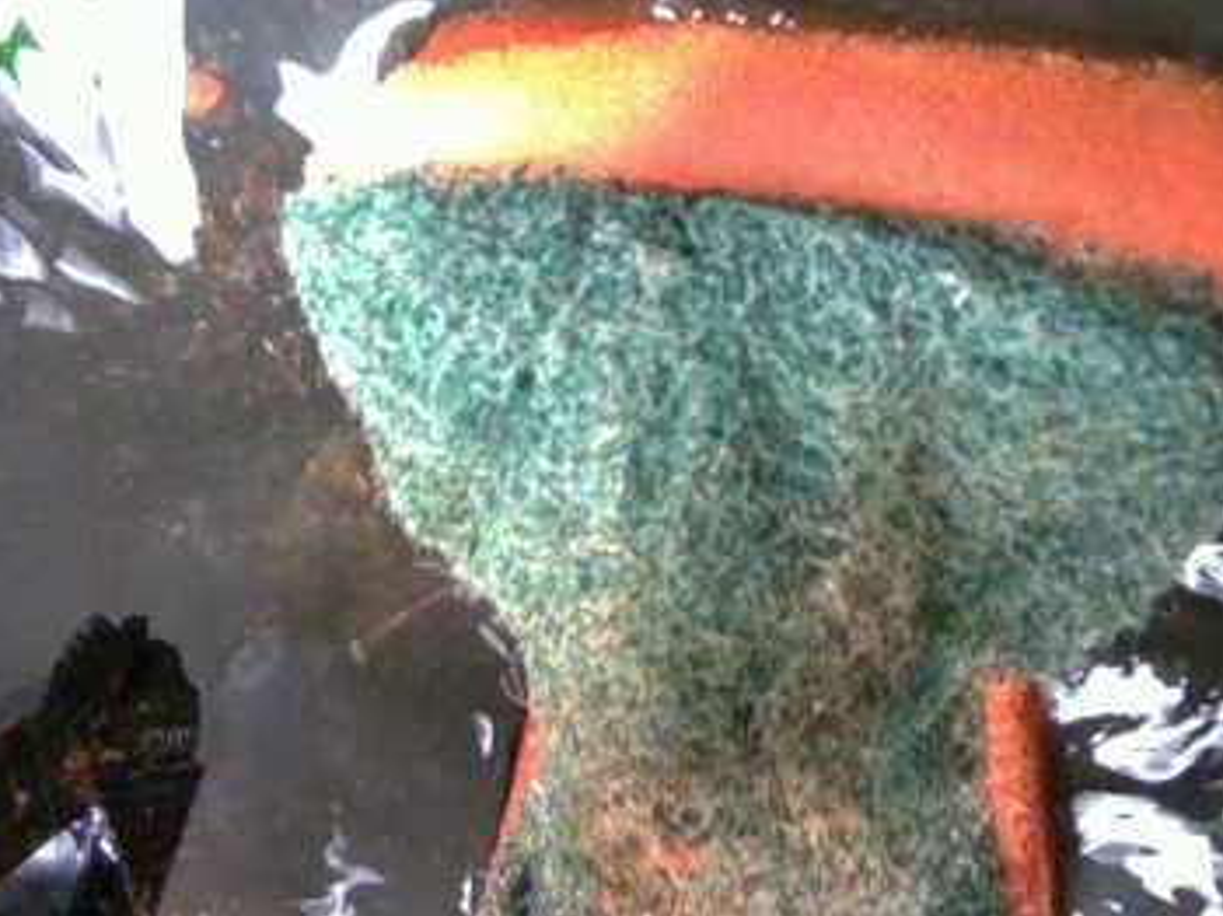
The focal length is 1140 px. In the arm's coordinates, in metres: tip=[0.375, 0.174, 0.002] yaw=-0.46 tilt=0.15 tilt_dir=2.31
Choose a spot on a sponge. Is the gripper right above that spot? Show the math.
Sponge: pixel (812, 347)
Going straight down, the gripper lands at: (737, 695)
Gap right in the image ≈ 0.006 m
Gap up in the image ≈ 0.040 m
Image right, in the arm's axes = (cos(yaw), sin(yaw)) = (cos(-0.46), sin(-0.46)) = (0.896, -0.444)
Image up, in the arm's axes = (-sin(yaw), cos(yaw)) = (0.444, 0.896)
Move = gap right × image right + gap up × image up = 0.006 × (0.896, -0.444) + 0.040 × (0.444, 0.896) = (0.023, 0.033) m
New position = tip + move = (0.375, 0.174) + (0.023, 0.033) = (0.398, 0.207) m
Distance to move = √(0.023² + 0.033²) = 0.040 m
Lined up (within 0.02 m)? 0.040 ≥ 0.02, so no
